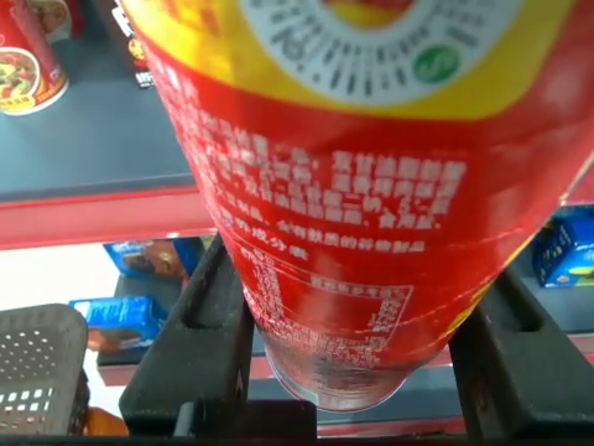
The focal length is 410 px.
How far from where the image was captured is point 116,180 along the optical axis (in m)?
0.291

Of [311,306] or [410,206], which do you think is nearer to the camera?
[410,206]

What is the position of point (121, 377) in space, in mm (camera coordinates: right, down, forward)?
(-266, 236, 627)

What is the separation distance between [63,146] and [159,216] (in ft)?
0.315

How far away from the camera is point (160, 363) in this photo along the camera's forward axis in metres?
0.069

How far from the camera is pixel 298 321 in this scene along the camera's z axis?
70 millimetres

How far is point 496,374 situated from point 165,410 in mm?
54

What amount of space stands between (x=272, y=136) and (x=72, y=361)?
285 millimetres

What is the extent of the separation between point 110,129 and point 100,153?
0.95 inches

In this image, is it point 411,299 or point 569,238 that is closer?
point 411,299

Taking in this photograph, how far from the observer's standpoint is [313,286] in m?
0.058

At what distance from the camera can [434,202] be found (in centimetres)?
4.1

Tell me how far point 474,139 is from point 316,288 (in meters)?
0.031

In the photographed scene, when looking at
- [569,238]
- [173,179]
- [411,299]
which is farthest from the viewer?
[569,238]

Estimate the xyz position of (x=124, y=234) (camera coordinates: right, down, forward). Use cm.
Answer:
(-12.4, 0.9, 30.0)

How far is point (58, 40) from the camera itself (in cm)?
39.7

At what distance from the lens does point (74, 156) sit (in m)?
0.306

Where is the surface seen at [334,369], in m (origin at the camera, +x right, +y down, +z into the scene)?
(0.008, 0.030, 0.084)

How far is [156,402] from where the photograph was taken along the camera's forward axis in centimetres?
6.3

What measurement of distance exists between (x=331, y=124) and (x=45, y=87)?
37.6 centimetres

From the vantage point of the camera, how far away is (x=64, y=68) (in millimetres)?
371

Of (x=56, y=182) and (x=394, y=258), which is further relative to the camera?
(x=56, y=182)

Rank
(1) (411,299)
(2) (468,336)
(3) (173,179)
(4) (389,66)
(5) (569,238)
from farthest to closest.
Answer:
1. (5) (569,238)
2. (3) (173,179)
3. (2) (468,336)
4. (1) (411,299)
5. (4) (389,66)
